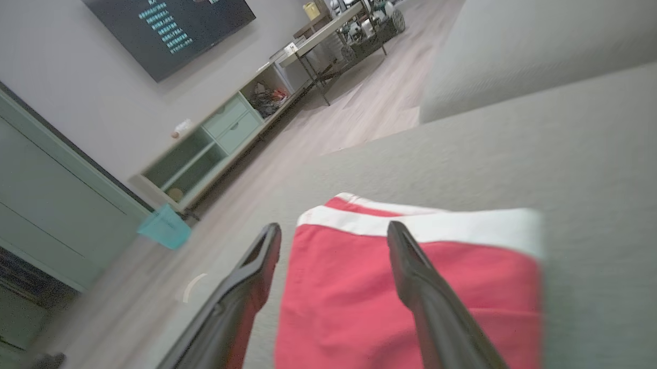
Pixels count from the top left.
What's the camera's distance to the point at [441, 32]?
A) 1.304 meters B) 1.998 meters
B)

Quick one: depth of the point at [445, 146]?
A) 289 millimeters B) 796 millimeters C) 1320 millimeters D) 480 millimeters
A)

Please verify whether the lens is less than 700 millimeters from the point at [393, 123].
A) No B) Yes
A)

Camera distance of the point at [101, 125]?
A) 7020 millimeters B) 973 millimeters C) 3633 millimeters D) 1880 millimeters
D)

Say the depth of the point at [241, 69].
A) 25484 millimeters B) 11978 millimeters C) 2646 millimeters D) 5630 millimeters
C)

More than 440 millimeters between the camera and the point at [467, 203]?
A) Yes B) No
B)

